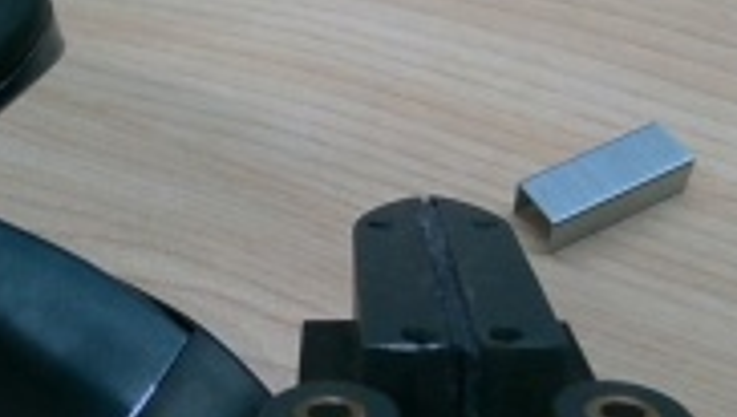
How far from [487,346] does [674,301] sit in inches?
4.24

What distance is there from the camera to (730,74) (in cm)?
20.7

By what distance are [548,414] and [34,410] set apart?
0.10 metres

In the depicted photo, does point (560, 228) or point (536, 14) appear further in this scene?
point (536, 14)

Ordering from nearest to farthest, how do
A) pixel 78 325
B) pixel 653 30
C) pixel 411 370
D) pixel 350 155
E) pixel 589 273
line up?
pixel 411 370
pixel 78 325
pixel 589 273
pixel 350 155
pixel 653 30

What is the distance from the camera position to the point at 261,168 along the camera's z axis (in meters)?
0.19

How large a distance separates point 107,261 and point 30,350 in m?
0.03

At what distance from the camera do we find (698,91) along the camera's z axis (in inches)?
8.02

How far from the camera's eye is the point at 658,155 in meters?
0.18

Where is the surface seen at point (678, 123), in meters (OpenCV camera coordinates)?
(0.069, -0.019, 0.198)

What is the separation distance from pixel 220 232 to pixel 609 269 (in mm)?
79

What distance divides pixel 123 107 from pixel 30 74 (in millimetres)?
136

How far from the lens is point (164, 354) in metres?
0.15

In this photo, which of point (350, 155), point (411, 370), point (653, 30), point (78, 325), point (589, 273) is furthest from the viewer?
point (653, 30)

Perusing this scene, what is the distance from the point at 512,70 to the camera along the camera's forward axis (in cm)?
21.1

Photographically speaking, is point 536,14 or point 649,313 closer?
point 649,313

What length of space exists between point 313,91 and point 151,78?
1.58 inches

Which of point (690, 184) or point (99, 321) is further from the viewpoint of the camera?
point (690, 184)

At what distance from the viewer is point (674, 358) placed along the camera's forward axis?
161 mm

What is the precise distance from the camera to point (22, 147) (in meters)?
0.20

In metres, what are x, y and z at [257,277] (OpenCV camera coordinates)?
(-0.022, 0.014, 0.176)

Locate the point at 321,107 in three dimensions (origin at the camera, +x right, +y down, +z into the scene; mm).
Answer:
(-11, -24, 205)

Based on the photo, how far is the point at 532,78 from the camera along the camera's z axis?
208mm
